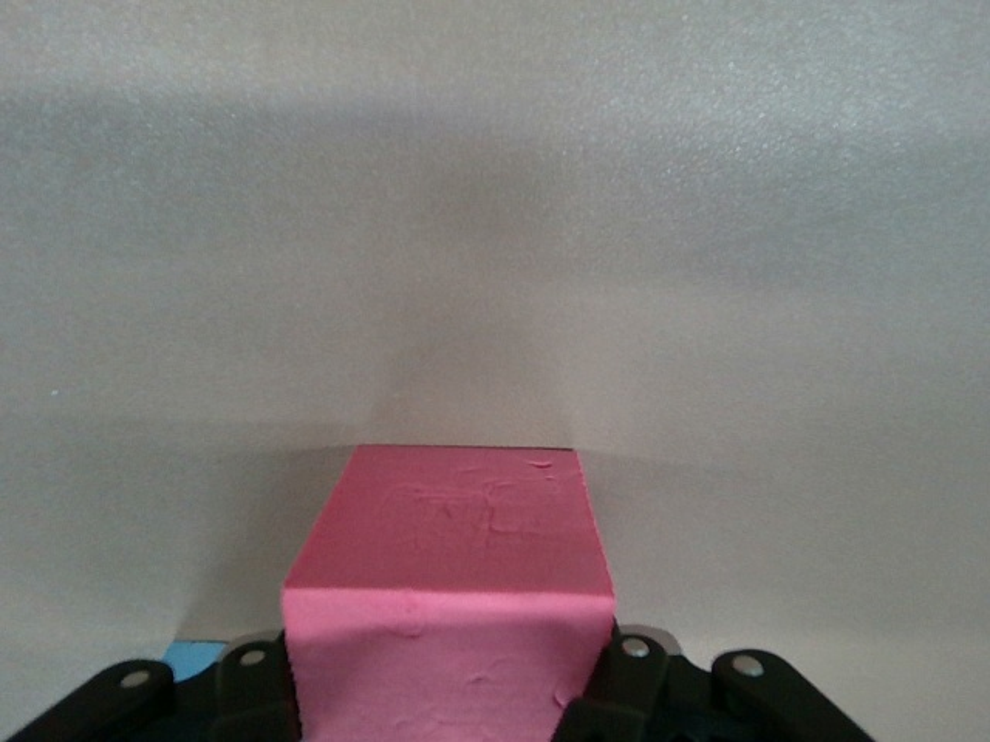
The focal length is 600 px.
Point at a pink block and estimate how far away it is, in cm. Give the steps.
Position in the image: (449, 602)
Edge pixels: (283, 593), (613, 593)
Span in pixels = 613 - 283 = 330 px
Physical span: about 5.8 cm
Depth = focal length * physical span / span in pixels = 600 * 5.8 / 330 = 10.5 cm
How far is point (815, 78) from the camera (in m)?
0.13
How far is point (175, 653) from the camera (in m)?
0.18
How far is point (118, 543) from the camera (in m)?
0.17
